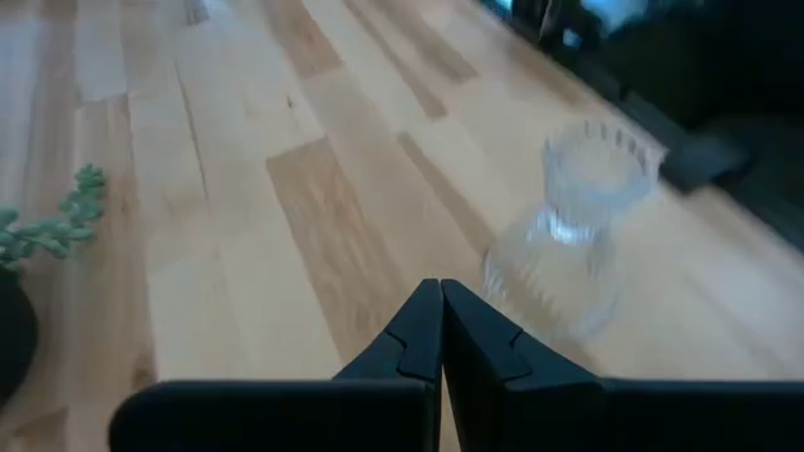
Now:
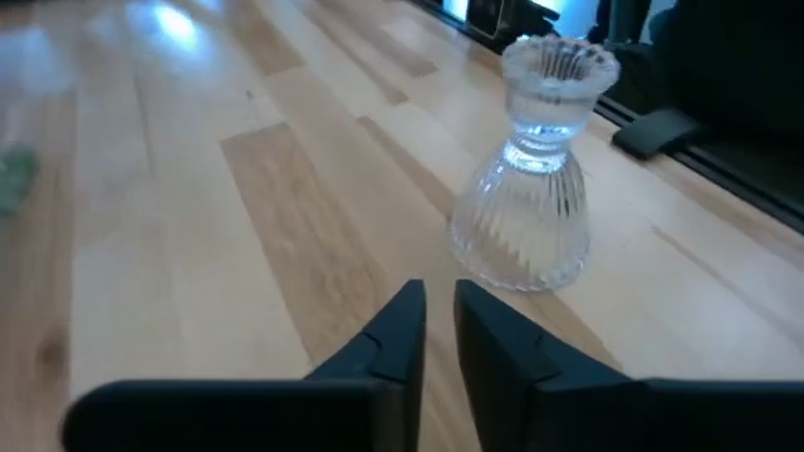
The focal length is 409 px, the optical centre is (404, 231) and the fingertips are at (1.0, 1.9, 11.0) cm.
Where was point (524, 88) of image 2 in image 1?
[558, 182]
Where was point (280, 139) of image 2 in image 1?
[322, 160]
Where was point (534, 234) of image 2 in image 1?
[564, 287]
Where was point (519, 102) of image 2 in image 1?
[552, 190]
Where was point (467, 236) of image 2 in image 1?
[503, 284]
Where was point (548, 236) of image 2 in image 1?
[577, 291]
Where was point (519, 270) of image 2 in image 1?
[550, 321]
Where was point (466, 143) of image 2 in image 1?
[506, 170]
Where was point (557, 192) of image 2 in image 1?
[588, 258]
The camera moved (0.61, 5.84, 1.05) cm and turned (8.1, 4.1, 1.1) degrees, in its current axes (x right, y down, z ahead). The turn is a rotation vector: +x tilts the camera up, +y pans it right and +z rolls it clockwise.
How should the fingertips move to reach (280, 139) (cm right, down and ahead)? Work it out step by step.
In image 1: (322, 160)
Lens distortion: small
With the camera's turn undone = (322, 160) rotated by (-8.1, -4.1, -1.1) degrees = (292, 220)
Disparity in y = 220 - 139 = 81 px
Pixels from centre = 220 - 231 = -11 px
Depth = (focal length × move down - pixels from centre × move ahead) / disparity = (409 × 5.84 - (-11) × 1.05) / 81 = (2388.56 - (-11.55)) / 81 = 2400.11 / 81 = 29.6 cm
Right of the camera = (x - centre x) × depth / focal length = (280 - 404) × 29.6 / 409 = -9.0 cm
Down from the camera = (y - centre y) × depth / focal length = (139 - 231) × 29.6 / 409 = -6.7 cm
From the fingertips = (right, down, depth) - fingertips = (-9.0, -6.7, 29.6) - (1.0, 1.9, 11.0) = (-10.0, -8.6, 18.6) cm
If I closed now, would that point be between the fingertips? no
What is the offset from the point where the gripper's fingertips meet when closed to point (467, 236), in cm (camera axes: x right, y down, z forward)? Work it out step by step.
In image 1: (503, 284)
Lens distortion: small
With the camera's turn undone = (503, 284) rotated by (-8.1, -4.1, -1.1) degrees = (476, 341)
Disparity in y = 341 - 236 = 105 px
Pixels from centre = 341 - 231 = 110 px
Depth = (focal length × move down - pixels from centre × move ahead) / disparity = (409 × 5.84 - 110 × 1.05) / 105 = (2388.56 - 115.5) / 105 = 2273.06 / 105 = 21.6 cm
Right of the camera = (x - centre x) × depth / focal length = (467 - 404) × 21.6 / 409 = 3.3 cm
Down from the camera = (y - centre y) × depth / focal length = (236 - 231) × 21.6 / 409 = 0.3 cm
From the fingertips = (right, down, depth) - fingertips = (3.3, 0.3, 21.6) - (1.0, 1.9, 11.0) = (2.3, -1.6, 10.6) cm
If I closed now, would that point be between the fingertips? no
